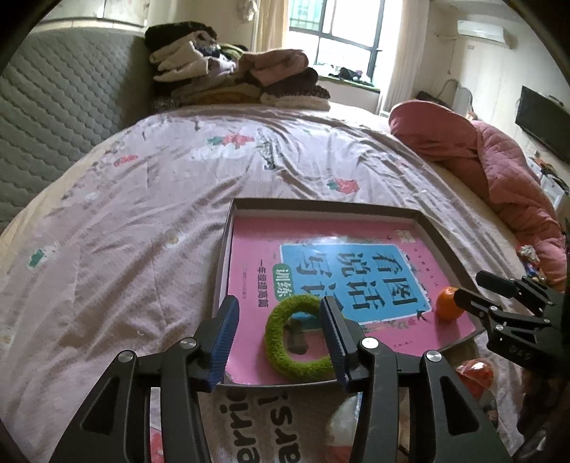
Input: I'd like the distance from the camera to pixel (452, 263). In centimeters, please.
Output: 24.2 cm
Input: please estimate depth for pixel (239, 261)
In centimeters, please.
Output: 23.7 cm
Input: How far from the camera would you say pixel (248, 170) is? In centimeters, please.
Output: 38.8 cm
Input: Is pixel (209, 125) nearer to the camera than pixel (183, 162), or the other way round?
Output: Pixel (183, 162)
Input: is pixel (326, 226) more distant from the lens than pixel (176, 292)
Output: Yes
Input: dist pixel (452, 263) to pixel (176, 292)? In centimeters, please.
Output: 35.0 cm
Input: What's the straight distance from pixel (183, 162) over to pixel (326, 226)? In centimeters, please.
Output: 30.6 cm
